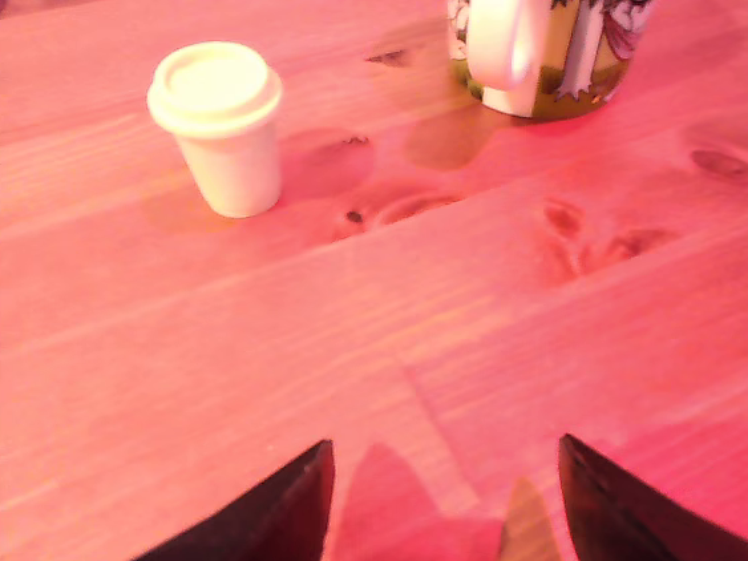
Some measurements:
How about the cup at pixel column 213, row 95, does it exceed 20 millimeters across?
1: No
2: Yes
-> 2
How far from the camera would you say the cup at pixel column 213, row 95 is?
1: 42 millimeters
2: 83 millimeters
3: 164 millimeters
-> 3
